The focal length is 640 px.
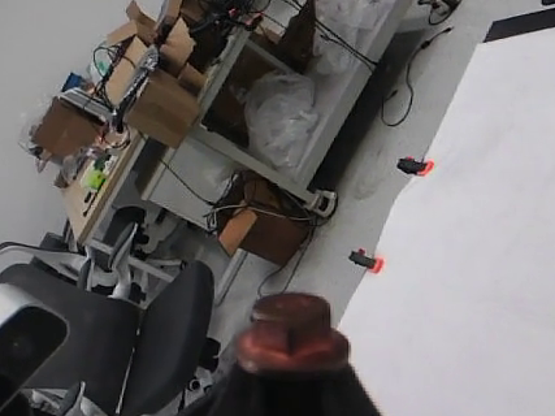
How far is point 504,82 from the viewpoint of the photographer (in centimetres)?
69.8

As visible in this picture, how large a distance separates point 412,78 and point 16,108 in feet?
8.197

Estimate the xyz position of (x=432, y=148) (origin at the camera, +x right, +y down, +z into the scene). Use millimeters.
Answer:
(184, -70, 758)

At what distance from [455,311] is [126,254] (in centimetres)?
187.5

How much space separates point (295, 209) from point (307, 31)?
847mm

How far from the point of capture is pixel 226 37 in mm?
2454

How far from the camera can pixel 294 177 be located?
2639 millimetres

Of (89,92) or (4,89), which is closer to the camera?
(89,92)

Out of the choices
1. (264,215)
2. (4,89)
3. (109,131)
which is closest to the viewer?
(264,215)

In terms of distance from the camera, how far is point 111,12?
4.083 m

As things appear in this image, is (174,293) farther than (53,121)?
No

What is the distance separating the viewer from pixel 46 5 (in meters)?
3.921

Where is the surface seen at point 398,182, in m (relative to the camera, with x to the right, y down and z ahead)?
(0.437, -0.091, 2.300)

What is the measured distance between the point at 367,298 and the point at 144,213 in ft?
9.746

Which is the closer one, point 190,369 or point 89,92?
point 190,369

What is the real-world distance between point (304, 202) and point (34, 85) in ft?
7.099

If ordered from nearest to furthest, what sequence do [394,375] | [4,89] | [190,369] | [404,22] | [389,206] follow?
[394,375] → [190,369] → [389,206] → [404,22] → [4,89]

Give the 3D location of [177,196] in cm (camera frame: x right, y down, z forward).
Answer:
(-47.4, -5.2, 302.3)

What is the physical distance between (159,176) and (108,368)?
99.7cm

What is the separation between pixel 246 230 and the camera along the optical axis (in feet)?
8.405

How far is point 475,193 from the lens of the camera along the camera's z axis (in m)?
0.651

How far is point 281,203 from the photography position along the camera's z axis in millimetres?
2699

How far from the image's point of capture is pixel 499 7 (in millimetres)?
2276
